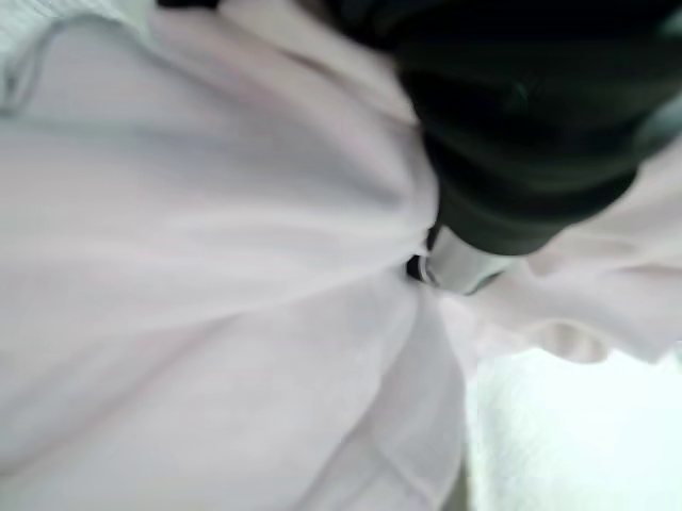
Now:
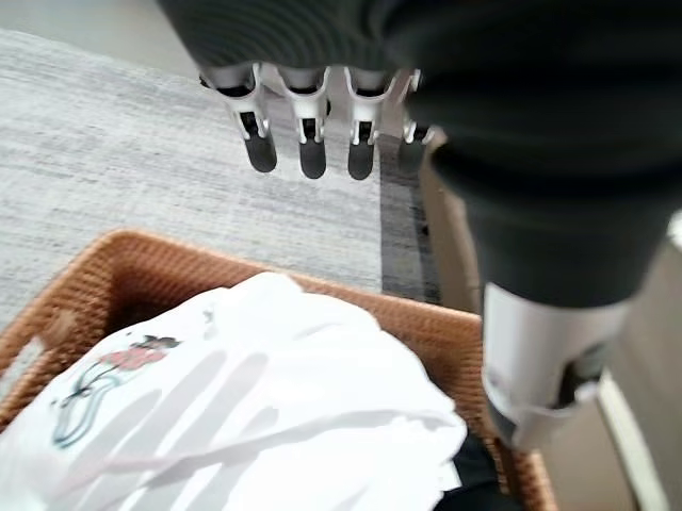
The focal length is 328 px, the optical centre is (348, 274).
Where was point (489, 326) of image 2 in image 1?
moved
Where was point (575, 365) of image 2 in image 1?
moved
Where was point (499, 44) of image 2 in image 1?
on the gripper
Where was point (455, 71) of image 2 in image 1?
on the gripper
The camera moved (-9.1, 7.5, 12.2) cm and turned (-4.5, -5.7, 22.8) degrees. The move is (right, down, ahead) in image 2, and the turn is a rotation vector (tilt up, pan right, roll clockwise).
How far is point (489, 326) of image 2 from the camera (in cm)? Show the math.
Same point in image 1: it moved, so can't triangulate
Depth ≈ 9.0 cm
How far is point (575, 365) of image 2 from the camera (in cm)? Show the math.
Same point in image 1: it moved, so can't triangulate
Depth ≈ 7.9 cm
